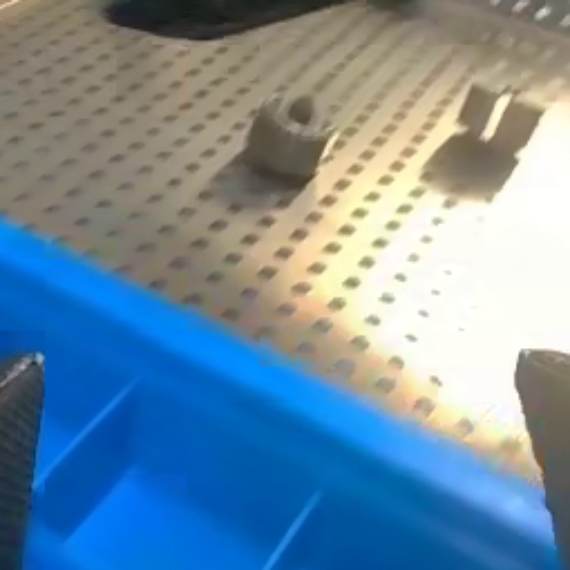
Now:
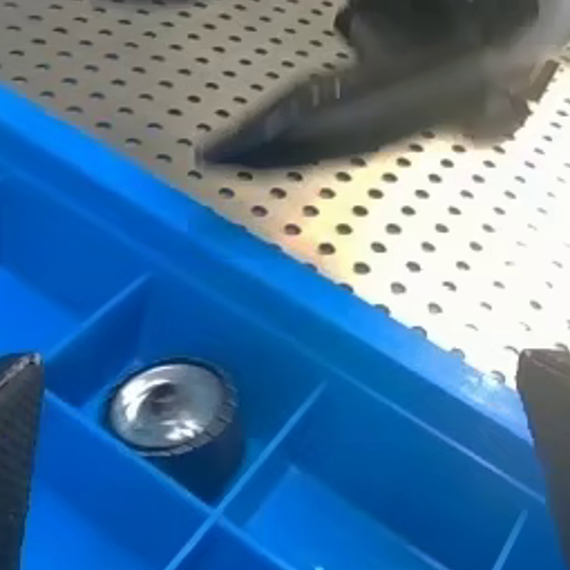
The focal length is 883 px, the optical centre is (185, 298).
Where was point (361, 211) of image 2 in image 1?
[352, 281]
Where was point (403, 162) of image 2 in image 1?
[392, 225]
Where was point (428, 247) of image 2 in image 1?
[423, 313]
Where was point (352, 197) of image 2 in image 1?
[341, 268]
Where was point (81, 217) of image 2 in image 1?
[57, 334]
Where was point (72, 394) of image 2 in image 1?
[62, 524]
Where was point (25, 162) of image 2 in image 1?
out of view
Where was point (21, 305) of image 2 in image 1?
hidden
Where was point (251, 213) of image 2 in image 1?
[240, 297]
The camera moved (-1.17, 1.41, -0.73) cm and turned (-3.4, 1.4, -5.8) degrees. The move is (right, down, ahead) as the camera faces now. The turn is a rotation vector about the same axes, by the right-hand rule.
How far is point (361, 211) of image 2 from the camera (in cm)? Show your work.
Match in image 1: (352, 281)
Lens distortion: small
With the camera's turn undone = (352, 281) rotated by (3.4, -1.4, 5.8) degrees = (334, 245)
Disparity in y = 245 − 211 = 34 px
Pixels from centre = 245 − 298 = -53 px
Depth = (focal length × move down − pixels from centre × move ahead) / disparity = (883 × 1.41 − (-53) × (-0.73)) / 34 = (1245.03 − 38.69) / 34 = 1206.34 / 34 = 35.5 cm
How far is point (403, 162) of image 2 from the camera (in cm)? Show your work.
Match in image 1: (392, 225)
Lens distortion: small
With the camera's turn undone = (392, 225) rotated by (3.4, -1.4, 5.8) degrees = (380, 193)
Disparity in y = 193 − 162 = 31 px
Pixels from centre = 193 − 298 = -105 px
Depth = (focal length × move down − pixels from centre × move ahead) / disparity = (883 × 1.41 − (-105) × (-0.73)) / 31 = (1245.03 − 76.65) / 31 = 1168.38 / 31 = 37.7 cm
